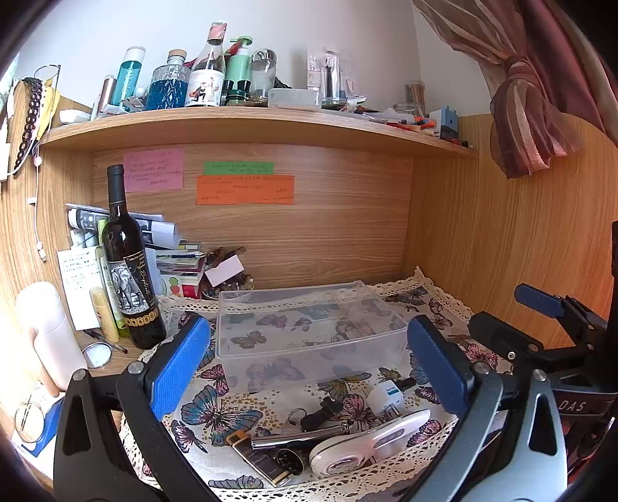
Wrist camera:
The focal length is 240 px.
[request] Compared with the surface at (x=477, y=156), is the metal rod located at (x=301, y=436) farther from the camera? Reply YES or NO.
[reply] NO
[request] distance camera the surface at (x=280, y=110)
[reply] 24.5 cm
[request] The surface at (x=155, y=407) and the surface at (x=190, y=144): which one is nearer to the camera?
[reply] The surface at (x=155, y=407)
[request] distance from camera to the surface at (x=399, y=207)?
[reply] 58.3 cm
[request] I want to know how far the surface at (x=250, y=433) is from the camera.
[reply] 19.7 cm
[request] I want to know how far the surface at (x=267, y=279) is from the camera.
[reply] 53.5 cm
